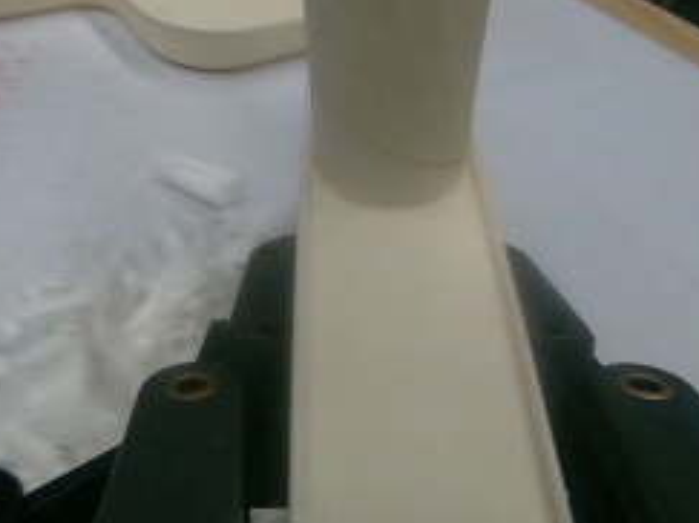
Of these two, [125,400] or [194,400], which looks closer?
[194,400]

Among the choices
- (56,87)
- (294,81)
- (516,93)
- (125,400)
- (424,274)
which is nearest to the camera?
(424,274)

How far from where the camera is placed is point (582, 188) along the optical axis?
244 millimetres

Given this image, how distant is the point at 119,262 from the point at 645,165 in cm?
21.0

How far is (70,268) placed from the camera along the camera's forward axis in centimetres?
17.6

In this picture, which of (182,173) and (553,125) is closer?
(182,173)

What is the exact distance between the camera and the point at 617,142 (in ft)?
0.886

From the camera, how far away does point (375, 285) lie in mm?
86

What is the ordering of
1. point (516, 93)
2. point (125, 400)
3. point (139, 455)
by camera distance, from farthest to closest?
point (516, 93) → point (125, 400) → point (139, 455)

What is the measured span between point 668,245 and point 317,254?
184 mm

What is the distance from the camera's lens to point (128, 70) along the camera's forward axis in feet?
0.807

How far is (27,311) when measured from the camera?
6.43 inches

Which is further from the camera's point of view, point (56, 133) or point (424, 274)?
point (56, 133)

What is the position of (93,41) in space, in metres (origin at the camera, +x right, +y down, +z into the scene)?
(-0.106, -0.091, 0.255)

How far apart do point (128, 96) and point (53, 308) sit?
0.337 ft

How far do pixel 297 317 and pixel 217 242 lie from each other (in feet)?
0.379

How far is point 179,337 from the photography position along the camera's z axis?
166 millimetres

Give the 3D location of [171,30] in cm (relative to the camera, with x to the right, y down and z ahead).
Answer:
(-6.9, -8.9, 24.0)

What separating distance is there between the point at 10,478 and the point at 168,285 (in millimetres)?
118

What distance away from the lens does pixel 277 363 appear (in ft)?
0.266

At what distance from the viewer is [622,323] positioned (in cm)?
19.9

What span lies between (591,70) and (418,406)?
284mm

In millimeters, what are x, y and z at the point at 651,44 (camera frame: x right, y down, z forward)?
(164, -118, 345)
